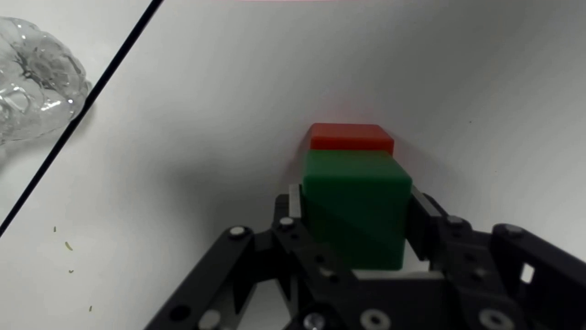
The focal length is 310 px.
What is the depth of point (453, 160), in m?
0.235
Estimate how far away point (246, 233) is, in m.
0.116
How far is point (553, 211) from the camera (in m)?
0.240
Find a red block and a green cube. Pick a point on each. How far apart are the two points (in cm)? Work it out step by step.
Red block: pixel (334, 136), depth ≈ 19.5 cm
Green cube: pixel (357, 182), depth ≈ 14.5 cm
Offset across the image ≈ 2.6 cm
Depth offset = 19.5 − 14.5 = 5.0 cm
Straight-line distance = √(offset across the image² + depth offset²) = √(2.6² + 5.0²) = 5.6 cm
